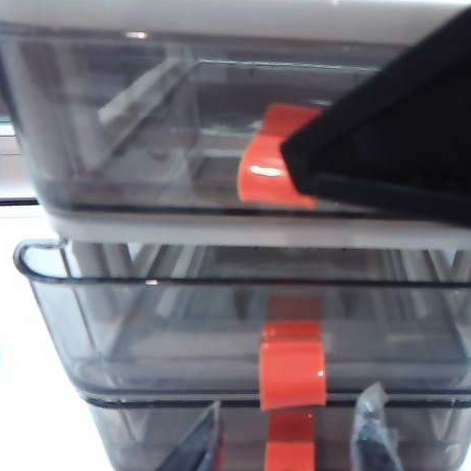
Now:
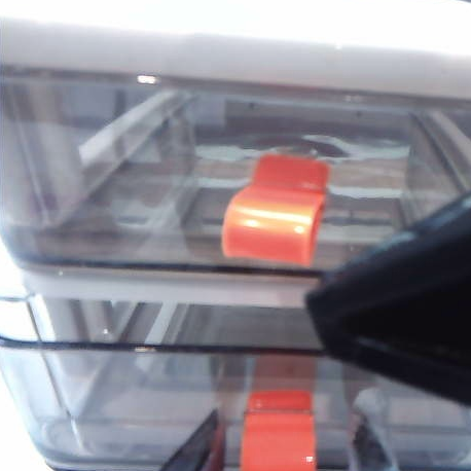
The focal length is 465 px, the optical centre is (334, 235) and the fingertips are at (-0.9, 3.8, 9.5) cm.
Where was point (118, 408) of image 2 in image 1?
[143, 349]
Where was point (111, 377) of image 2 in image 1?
[136, 322]
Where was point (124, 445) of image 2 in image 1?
[149, 380]
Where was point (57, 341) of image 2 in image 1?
[85, 277]
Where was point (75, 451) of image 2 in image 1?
[105, 385]
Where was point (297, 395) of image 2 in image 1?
[306, 325]
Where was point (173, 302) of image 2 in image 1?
[192, 245]
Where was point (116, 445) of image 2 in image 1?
[142, 380]
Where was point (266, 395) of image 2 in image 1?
[278, 326]
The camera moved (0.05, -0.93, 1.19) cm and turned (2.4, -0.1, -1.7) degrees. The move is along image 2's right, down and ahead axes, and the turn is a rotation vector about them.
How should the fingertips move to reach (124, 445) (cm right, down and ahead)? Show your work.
Match in image 1: (149, 380)
Lens distortion: small
With the camera's turn undone = (149, 380) rotated by (-2.4, 0.1, 1.7) degrees = (143, 396)
Shift in y = 396 - 445 = -49 px
Pixels from centre = 396 - 235 = 161 px
Depth = (focal length * move down - pixels from centre * move ahead) / shift = (465 * (-0.93) - 161 * 1.19) / (-49) = (-432.45 - 191.59) / (-49) = -624.04 / (-49) = 12.7 cm
Right of the camera = (x - centre x) * depth / focal length = (124 - 334) * 12.7 / 465 = -5.7 cm
Down from the camera = (y - centre y) * depth / focal length = (445 - 235) * 12.7 / 465 = 5.7 cm
Offset = (right, down, depth) - fingertips = (-5.7, 5.7, 12.7) - (-0.9, 3.8, 9.5) = (-4.8, 1.9, 3.2) cm
If I closed now, would that point be between the fingertips? no
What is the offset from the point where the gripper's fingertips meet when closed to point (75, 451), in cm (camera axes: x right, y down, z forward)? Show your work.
Match in image 1: (105, 385)
Lens distortion: small
With the camera's turn undone = (105, 385) rotated by (-2.4, 0.1, 1.7) degrees = (98, 400)
Shift in y = 400 - 451 = -51 px
Pixels from centre = 400 - 235 = 165 px
Depth = (focal length * move down - pixels from centre * move ahead) / shift = (465 * (-0.93) - 165 * 1.19) / (-51) = (-432.45 - 196.35) / (-51) = -628.8 / (-51) = 12.3 cm
Right of the camera = (x - centre x) * depth / focal length = (75 - 334) * 12.3 / 465 = -6.9 cm
Down from the camera = (y - centre y) * depth / focal length = (451 - 235) * 12.3 / 465 = 5.7 cm
Offset = (right, down, depth) - fingertips = (-6.9, 5.7, 12.3) - (-0.9, 3.8, 9.5) = (-6.0, 1.9, 2.8) cm
If I closed now, would that point be between the fingertips? no
